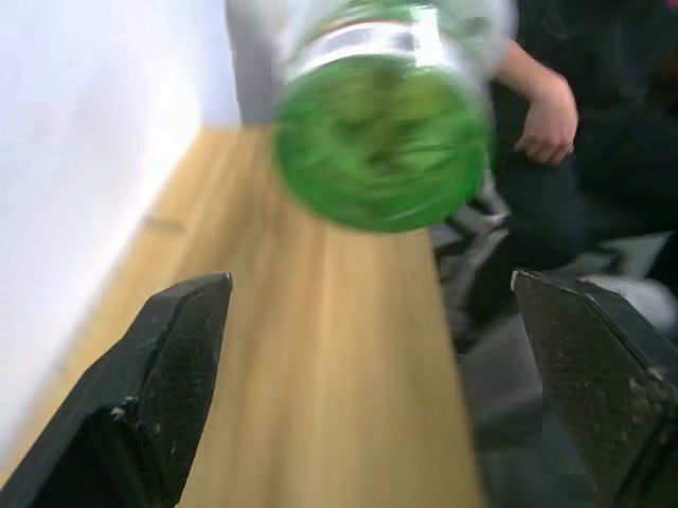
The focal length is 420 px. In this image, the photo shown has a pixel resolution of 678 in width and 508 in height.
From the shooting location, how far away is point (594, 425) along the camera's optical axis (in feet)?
0.233

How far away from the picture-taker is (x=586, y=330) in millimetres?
74

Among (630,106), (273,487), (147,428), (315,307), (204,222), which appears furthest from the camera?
(630,106)

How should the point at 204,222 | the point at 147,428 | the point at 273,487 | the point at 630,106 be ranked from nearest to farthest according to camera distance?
the point at 147,428
the point at 273,487
the point at 204,222
the point at 630,106

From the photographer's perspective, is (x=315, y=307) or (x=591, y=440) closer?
(x=591, y=440)

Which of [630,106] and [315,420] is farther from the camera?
[630,106]

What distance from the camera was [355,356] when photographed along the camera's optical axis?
0.309 m

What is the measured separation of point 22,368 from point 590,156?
3.203 ft

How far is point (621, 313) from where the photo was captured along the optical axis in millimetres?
71

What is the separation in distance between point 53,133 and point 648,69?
1.032 m

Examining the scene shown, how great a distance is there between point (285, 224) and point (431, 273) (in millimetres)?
156

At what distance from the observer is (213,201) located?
0.462m

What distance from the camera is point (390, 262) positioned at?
0.384 meters

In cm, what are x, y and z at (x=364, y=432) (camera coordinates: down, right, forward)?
(11.4, 1.6, 26.5)

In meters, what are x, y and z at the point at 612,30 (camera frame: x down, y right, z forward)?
(-0.441, 0.539, 0.816)

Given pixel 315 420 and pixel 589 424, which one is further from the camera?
pixel 315 420

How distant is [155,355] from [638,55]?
42.54 inches

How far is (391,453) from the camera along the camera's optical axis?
0.255 m

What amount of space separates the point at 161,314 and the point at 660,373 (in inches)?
3.09

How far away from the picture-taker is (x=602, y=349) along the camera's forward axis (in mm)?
70

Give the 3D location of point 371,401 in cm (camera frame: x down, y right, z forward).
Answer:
(10.0, 2.1, 28.1)

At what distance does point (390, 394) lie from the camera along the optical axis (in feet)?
0.936

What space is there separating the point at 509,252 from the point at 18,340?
799mm
